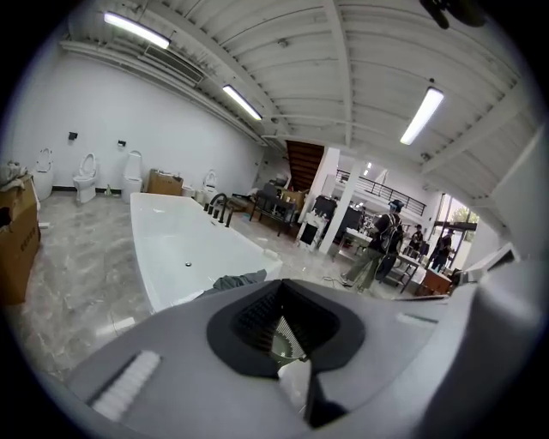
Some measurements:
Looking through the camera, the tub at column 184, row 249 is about 1.15 m away.
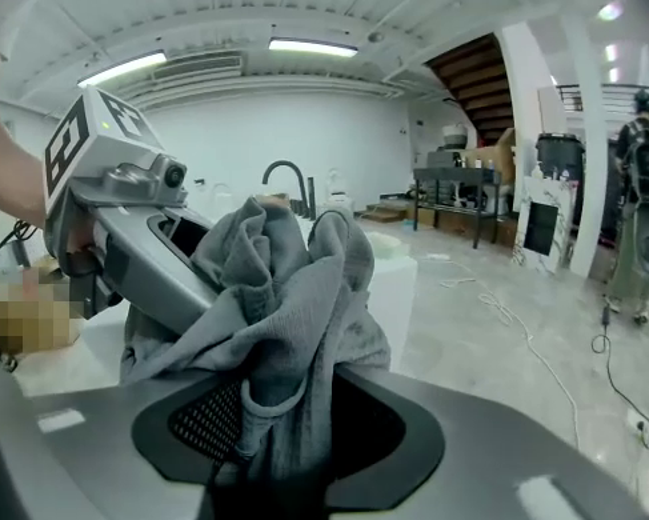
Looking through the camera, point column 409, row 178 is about 4.23 m away.
